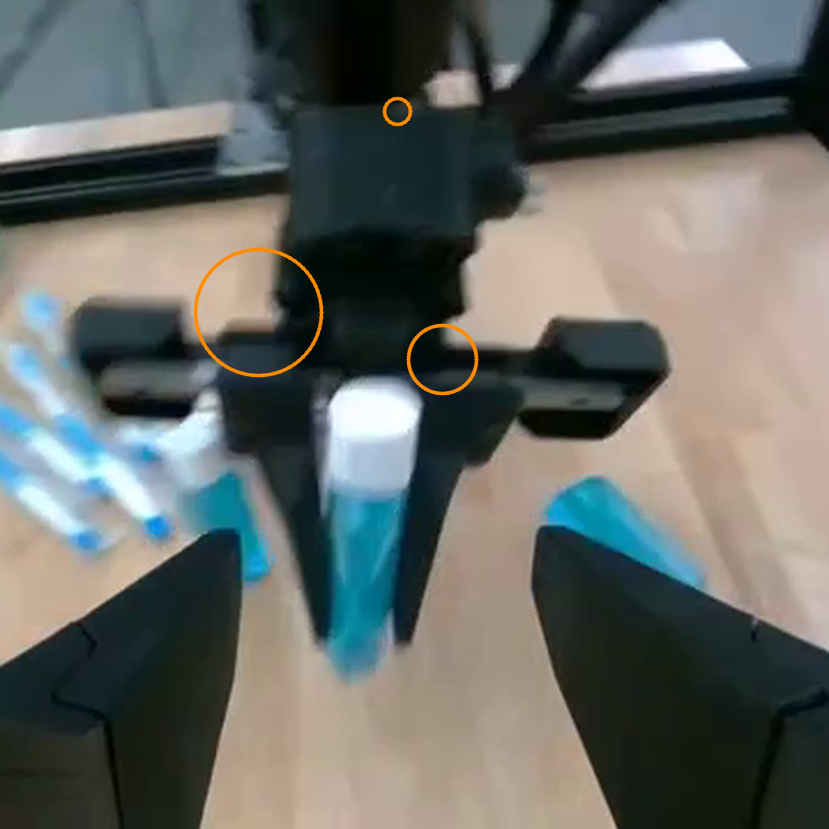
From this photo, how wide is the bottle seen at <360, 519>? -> roughly 1.9 cm
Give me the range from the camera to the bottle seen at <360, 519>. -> roughly 19.1 cm
